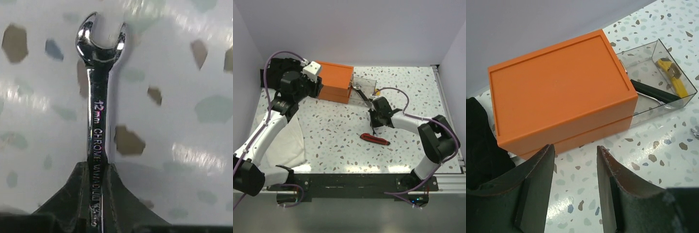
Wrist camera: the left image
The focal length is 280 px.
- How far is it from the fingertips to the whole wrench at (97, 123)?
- 24 mm
